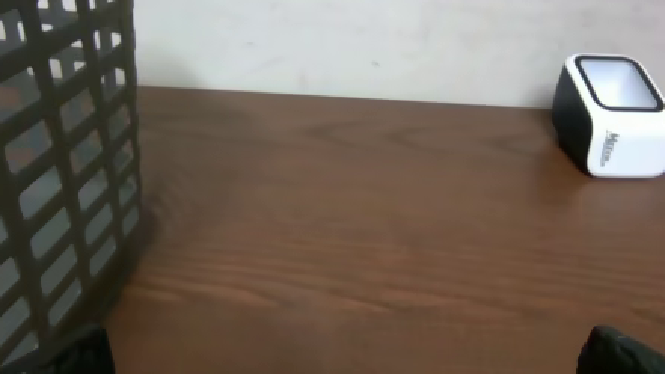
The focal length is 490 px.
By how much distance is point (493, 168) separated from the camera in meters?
0.469

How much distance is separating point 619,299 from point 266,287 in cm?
24.2

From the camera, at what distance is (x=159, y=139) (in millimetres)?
494

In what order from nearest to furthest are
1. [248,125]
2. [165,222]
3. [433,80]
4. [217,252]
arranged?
1. [217,252]
2. [165,222]
3. [248,125]
4. [433,80]

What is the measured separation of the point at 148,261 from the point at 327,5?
32.7 centimetres

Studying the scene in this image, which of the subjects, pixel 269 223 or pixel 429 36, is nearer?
pixel 269 223

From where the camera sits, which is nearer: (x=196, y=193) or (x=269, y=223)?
(x=269, y=223)

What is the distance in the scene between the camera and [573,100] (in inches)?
18.27

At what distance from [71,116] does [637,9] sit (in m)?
0.563

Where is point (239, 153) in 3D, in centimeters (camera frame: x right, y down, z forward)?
(-9.0, -3.3, 47.6)

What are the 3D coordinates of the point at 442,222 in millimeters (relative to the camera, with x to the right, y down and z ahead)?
(90, 29, 397)

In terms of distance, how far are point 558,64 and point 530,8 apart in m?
0.078

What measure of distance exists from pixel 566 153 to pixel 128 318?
43.2 cm

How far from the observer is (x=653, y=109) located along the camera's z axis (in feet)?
1.443

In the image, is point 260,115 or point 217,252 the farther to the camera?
point 260,115

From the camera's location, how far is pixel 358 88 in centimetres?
57.4

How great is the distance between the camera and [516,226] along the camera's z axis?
39.4 centimetres

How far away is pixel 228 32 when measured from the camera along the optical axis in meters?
0.539

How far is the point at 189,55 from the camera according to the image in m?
0.554

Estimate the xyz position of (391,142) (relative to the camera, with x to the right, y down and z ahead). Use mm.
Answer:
(61, -46, 502)

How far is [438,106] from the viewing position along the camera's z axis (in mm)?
578

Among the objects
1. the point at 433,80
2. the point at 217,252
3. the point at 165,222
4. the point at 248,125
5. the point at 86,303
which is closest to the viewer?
the point at 86,303

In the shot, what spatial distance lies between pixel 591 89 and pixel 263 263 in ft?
1.128
